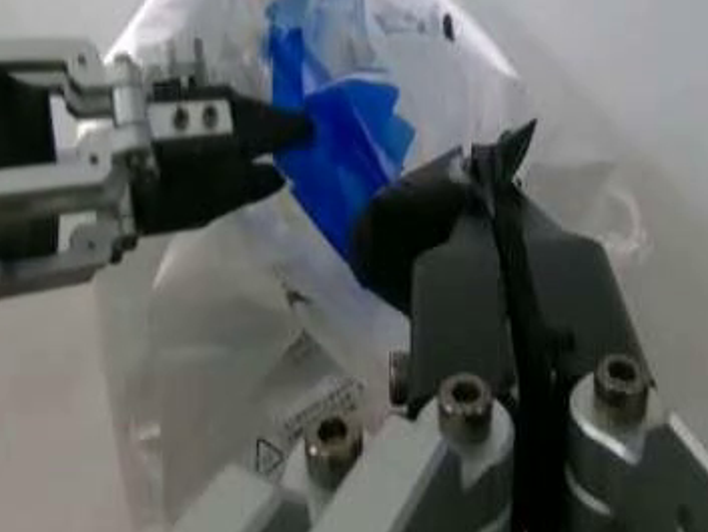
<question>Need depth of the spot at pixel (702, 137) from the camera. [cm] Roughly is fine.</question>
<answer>41cm</answer>
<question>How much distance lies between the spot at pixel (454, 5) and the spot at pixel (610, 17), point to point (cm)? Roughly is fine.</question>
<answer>11cm</answer>
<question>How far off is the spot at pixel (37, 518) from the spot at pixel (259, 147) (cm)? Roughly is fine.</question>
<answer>56cm</answer>
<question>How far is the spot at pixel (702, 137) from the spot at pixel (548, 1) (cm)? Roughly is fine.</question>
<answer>12cm</answer>
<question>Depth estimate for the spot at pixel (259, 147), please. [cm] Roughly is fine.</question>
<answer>26cm</answer>
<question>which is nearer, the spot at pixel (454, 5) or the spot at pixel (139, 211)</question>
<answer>the spot at pixel (139, 211)</answer>
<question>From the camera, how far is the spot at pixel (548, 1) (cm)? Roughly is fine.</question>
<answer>42cm</answer>
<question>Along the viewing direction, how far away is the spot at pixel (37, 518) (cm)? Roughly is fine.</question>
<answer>70cm</answer>
